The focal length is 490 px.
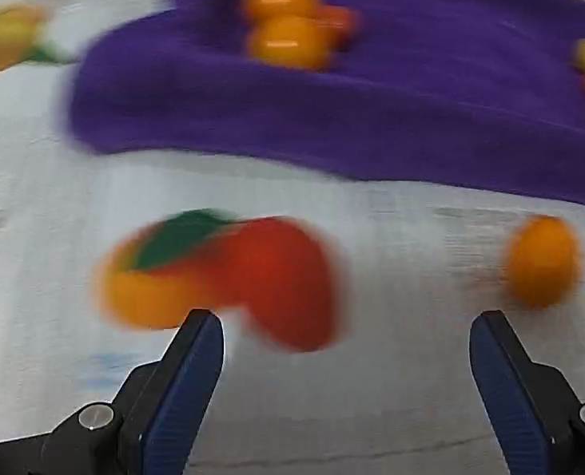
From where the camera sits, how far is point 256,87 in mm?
172

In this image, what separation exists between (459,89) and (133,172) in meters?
0.176

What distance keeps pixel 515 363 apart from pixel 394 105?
0.117 m

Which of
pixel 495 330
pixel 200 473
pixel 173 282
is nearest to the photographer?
pixel 495 330

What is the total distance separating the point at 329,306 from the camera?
0.163 m

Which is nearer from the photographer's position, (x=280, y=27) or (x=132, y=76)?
(x=132, y=76)

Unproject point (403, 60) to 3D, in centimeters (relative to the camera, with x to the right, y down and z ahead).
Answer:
(6.0, -9.8, 25.4)

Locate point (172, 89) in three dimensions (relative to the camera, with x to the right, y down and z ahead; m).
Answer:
(-0.045, -0.053, 0.170)

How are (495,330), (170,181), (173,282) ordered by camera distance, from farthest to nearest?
(170,181) → (173,282) → (495,330)

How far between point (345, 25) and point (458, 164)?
9.6 centimetres

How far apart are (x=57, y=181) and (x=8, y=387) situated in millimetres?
79

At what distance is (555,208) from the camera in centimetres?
21.4

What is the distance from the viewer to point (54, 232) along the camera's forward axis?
0.158 metres

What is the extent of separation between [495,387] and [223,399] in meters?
0.078

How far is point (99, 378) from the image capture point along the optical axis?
133 mm

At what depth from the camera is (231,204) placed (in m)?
0.180

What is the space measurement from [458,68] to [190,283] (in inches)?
7.93

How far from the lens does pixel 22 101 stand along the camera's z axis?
0.617 ft

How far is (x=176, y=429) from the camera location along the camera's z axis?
86 mm

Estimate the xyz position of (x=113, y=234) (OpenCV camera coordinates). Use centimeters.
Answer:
(-6.2, 0.0, 16.2)

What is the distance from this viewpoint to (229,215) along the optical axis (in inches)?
6.97

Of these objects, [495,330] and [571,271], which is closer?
[495,330]

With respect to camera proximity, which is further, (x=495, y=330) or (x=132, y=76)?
(x=132, y=76)
